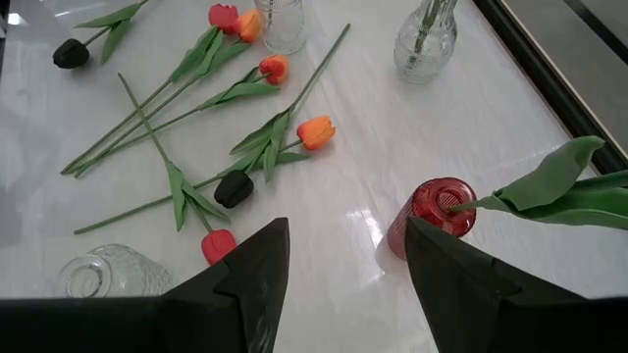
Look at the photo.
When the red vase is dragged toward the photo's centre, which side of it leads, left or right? left
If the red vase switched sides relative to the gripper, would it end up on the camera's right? no
